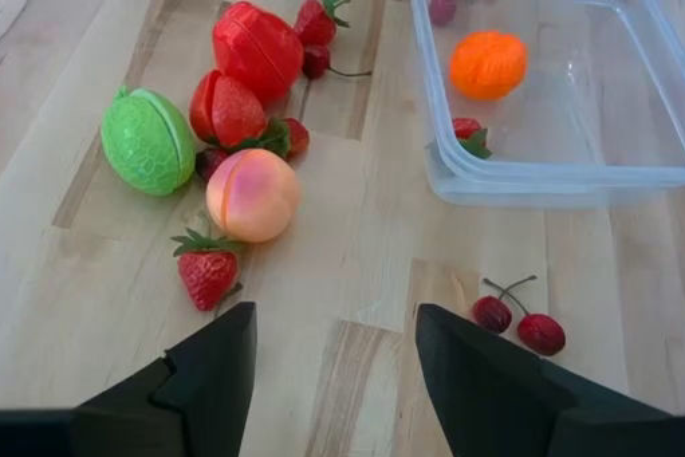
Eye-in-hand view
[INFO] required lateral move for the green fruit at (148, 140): Left.
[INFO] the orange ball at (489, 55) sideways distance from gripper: 119mm right.
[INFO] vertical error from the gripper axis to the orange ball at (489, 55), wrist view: 77mm up.
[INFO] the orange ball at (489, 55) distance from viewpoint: 292mm.
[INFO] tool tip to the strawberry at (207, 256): 139mm.
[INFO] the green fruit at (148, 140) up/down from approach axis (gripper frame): 28mm up.
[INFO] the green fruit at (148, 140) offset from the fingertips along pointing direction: 152mm.
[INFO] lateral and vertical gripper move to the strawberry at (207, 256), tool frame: 60mm left, 30mm down.
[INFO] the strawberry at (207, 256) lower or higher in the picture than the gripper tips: Higher.
